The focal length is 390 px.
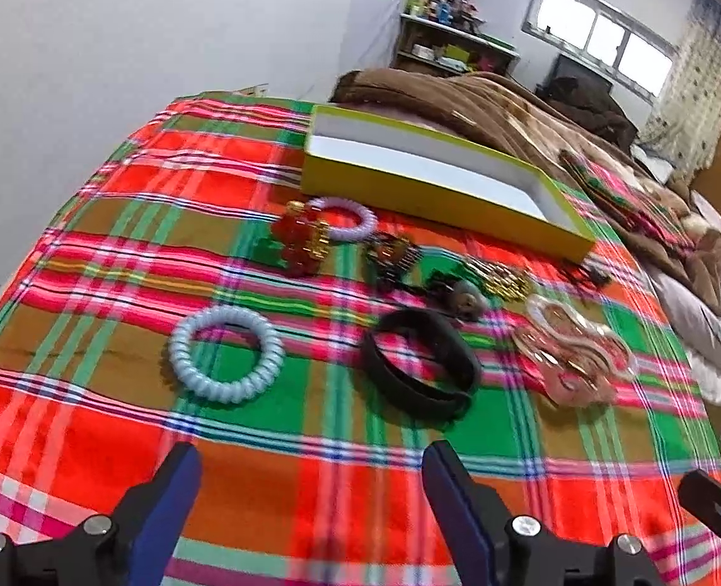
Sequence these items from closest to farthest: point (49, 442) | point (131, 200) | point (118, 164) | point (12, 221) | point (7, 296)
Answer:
1. point (49, 442)
2. point (7, 296)
3. point (131, 200)
4. point (118, 164)
5. point (12, 221)

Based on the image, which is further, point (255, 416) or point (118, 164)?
point (118, 164)

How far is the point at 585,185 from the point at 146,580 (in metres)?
0.931

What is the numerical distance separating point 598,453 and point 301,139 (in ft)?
1.226

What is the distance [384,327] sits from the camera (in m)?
0.207

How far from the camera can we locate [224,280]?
0.207 m

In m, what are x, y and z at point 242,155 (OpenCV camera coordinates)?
(-0.100, -0.125, 0.320)

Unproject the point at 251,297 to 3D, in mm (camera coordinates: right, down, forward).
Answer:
(-59, 2, 203)

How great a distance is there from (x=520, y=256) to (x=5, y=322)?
372 mm

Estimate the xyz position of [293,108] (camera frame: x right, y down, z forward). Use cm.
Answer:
(-7.7, -23.7, 44.8)

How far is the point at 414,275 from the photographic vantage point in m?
0.254

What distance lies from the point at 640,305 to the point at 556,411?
0.234 m

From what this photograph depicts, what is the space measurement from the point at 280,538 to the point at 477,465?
0.094 m

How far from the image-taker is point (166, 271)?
20.0cm

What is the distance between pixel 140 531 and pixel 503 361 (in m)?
0.205

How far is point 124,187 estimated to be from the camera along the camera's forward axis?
0.250 metres

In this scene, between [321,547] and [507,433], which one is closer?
[321,547]

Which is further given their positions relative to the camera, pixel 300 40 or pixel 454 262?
pixel 300 40

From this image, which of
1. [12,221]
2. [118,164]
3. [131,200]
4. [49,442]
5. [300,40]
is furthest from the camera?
[300,40]

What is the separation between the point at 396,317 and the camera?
208mm

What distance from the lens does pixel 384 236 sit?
0.871 feet

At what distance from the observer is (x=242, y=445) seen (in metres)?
0.141

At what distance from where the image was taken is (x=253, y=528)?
0.388 feet
